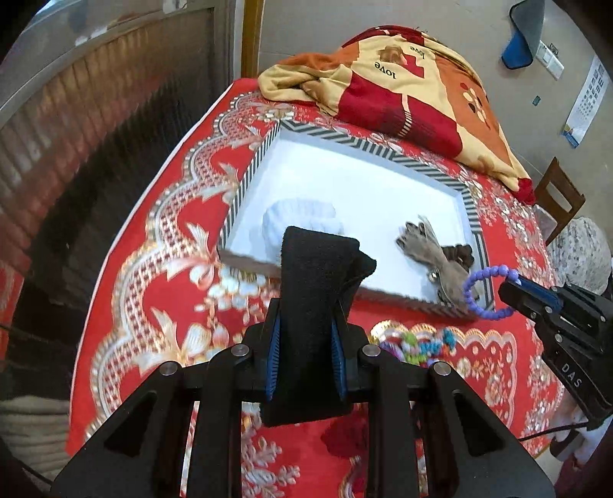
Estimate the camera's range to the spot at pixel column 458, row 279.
From where the picture was taken, the spot at pixel column 458, row 279 is about 22.5 centimeters away.
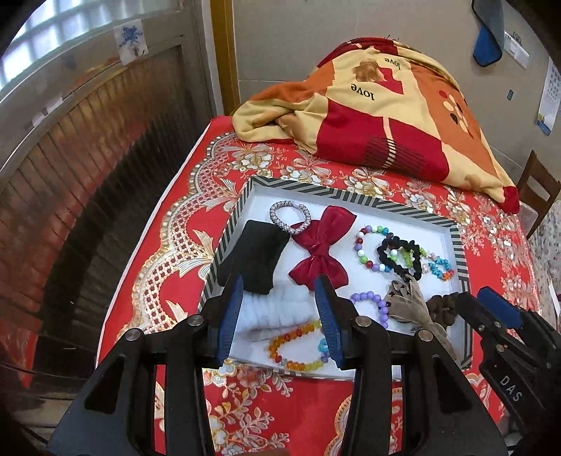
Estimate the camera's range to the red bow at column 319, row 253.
From where the picture was taken, the red bow at column 319, row 253 is about 24.3 centimeters away.
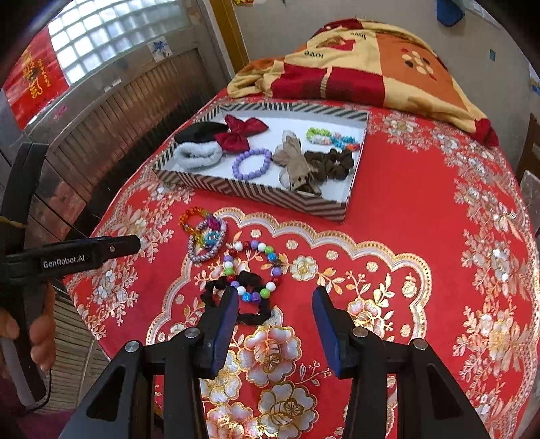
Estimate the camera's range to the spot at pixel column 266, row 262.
From where the picture was taken, the spot at pixel column 266, row 262 is about 22.4 centimeters away.
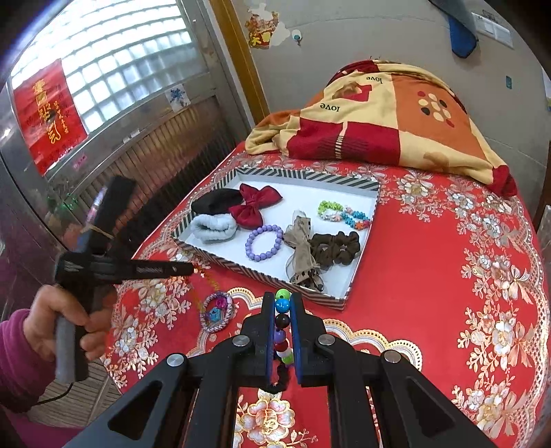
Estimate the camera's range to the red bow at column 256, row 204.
From where the picture was taken, the red bow at column 256, row 204 is about 39.1 centimeters away.
